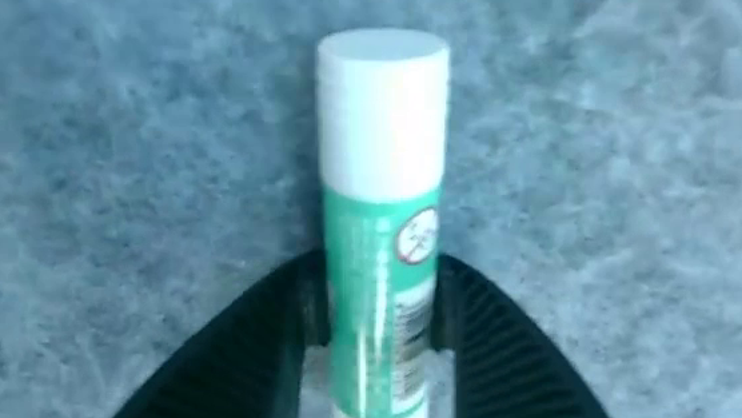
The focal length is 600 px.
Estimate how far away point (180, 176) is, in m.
0.11
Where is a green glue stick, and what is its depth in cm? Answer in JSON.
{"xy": [383, 79], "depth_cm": 8.6}
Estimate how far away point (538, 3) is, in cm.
9.8
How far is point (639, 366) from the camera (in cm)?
13.2
